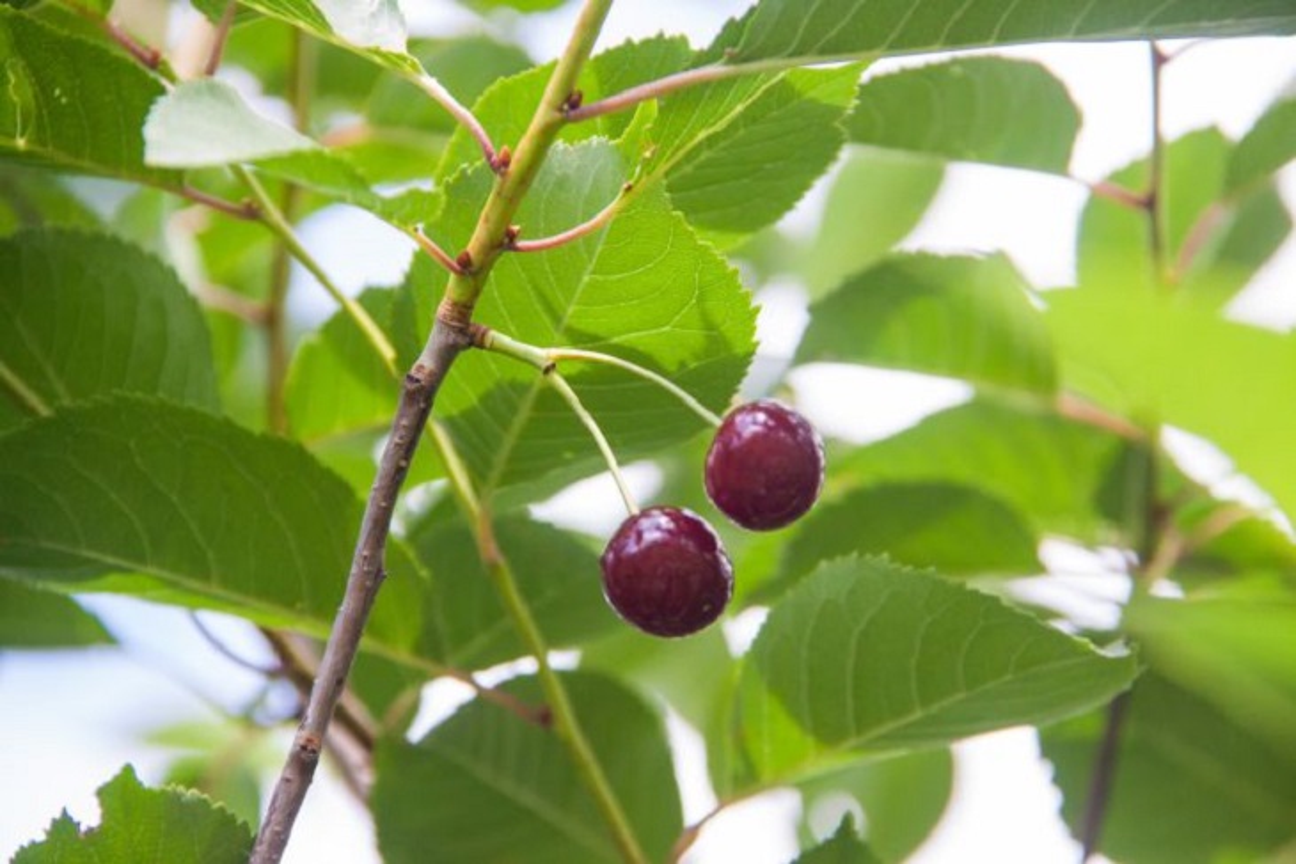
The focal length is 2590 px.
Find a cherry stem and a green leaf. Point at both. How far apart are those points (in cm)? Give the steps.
Cherry stem: at (563, 391), depth ≈ 34.6 cm
Green leaf: at (904, 667), depth ≈ 39.3 cm
Offset across the image ≈ 6.5 cm
Depth offset = 39.3 − 34.6 = 4.7 cm
Straight-line distance = √(offset across the image² + depth offset²) = √(6.5² + 4.7²) = 8.0 cm
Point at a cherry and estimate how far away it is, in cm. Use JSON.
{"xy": [666, 572], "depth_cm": 35.3}
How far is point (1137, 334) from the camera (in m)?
0.28
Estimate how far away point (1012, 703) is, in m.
0.39
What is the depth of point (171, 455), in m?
0.38
